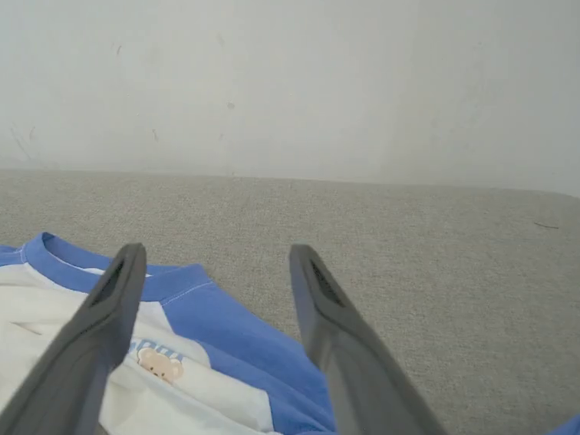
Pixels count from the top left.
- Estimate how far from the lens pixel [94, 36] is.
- 47.7 cm
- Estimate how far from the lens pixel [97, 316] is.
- 7.5 cm
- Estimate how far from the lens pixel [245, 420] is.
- 19.5 cm
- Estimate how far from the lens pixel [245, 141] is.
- 56.7 cm
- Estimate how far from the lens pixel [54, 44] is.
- 48.5 cm
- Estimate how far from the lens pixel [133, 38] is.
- 47.9 cm
